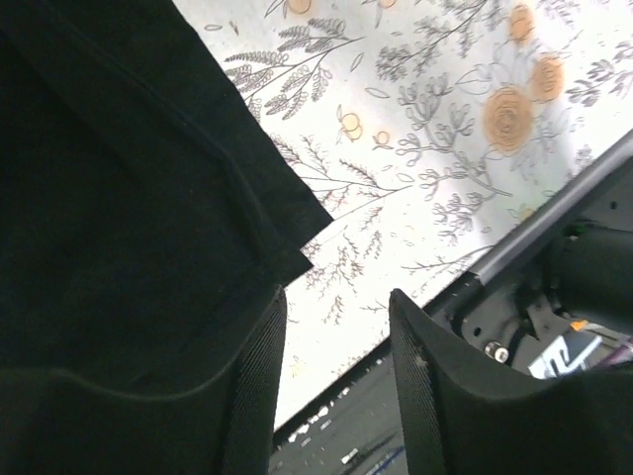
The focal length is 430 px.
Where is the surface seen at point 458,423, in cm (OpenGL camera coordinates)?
(2.1, -2.7, -6.0)

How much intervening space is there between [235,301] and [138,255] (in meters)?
0.047

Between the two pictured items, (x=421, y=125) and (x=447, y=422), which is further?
(x=421, y=125)

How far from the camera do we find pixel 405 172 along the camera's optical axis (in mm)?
233

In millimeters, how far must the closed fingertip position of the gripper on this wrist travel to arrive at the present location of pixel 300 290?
74

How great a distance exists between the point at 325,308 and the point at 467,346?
0.453ft

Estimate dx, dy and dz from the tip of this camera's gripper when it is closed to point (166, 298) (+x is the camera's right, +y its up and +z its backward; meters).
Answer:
(-0.075, -0.007, -0.046)

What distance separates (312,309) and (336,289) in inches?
0.67

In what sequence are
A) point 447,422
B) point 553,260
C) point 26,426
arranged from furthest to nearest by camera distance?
1. point 553,260
2. point 447,422
3. point 26,426

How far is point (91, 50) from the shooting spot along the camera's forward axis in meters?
0.166

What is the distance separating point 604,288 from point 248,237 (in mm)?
204

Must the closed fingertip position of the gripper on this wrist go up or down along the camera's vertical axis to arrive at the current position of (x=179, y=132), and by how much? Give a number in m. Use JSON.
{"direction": "up", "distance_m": 0.064}

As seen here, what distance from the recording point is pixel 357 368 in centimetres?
24.1

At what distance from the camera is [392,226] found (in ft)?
0.770

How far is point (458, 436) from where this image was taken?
60 millimetres

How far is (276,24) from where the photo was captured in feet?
0.645

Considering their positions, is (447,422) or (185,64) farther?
(185,64)

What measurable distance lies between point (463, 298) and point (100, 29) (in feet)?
0.752

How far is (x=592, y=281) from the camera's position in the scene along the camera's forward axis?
0.791 ft

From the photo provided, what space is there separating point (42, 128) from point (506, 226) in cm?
24.9

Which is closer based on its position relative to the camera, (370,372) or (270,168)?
(270,168)

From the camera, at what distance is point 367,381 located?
0.797 feet

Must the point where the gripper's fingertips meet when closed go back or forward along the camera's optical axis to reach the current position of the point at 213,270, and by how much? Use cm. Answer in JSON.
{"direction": "forward", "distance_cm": 5.0}

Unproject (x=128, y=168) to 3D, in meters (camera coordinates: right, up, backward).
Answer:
(-0.076, 0.028, -0.178)

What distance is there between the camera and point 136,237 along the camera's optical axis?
0.611ft

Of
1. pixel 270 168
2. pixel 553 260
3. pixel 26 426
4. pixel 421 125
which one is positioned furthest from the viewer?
pixel 553 260

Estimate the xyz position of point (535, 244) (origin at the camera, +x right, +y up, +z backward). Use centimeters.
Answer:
(14.5, -0.5, -27.1)
